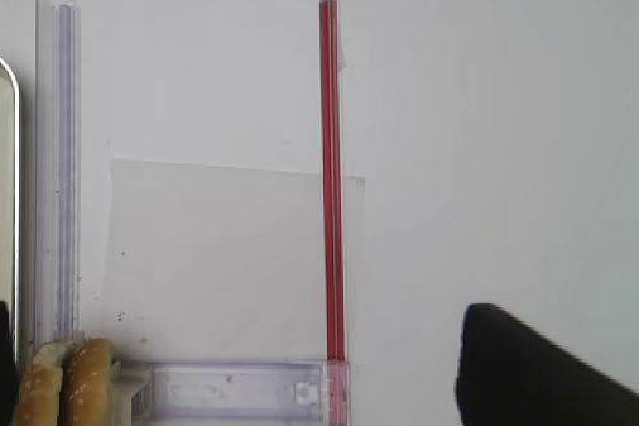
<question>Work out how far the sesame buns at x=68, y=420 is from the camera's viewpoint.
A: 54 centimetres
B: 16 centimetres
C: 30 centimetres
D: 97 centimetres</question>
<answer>C</answer>
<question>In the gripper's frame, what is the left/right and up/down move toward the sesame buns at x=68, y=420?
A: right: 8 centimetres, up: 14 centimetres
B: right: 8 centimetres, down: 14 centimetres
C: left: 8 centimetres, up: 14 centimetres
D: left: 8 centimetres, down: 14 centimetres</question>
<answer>D</answer>
